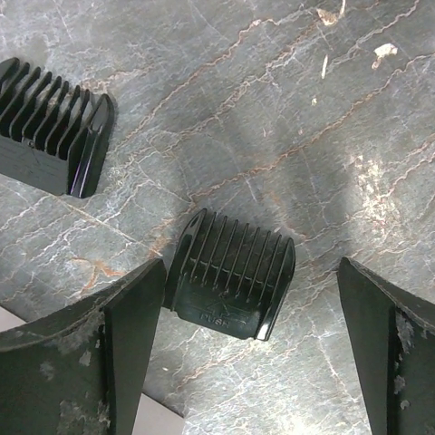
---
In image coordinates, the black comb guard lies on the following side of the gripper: left.
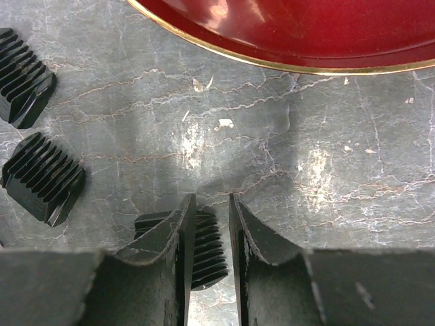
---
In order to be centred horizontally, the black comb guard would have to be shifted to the right.
